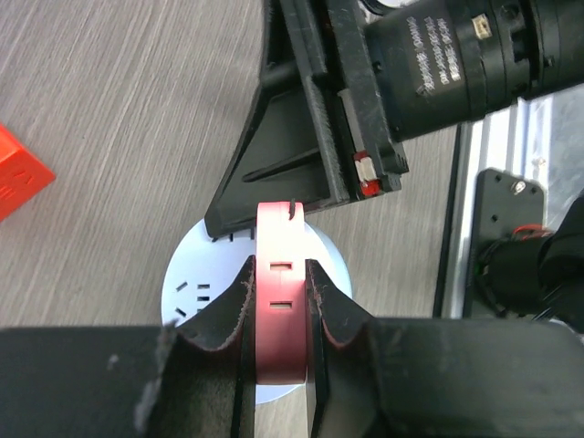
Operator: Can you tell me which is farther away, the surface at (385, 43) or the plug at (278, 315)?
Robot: surface at (385, 43)
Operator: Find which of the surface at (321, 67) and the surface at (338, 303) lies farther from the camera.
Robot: surface at (321, 67)
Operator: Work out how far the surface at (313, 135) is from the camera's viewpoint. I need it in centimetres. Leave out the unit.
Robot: 15.8
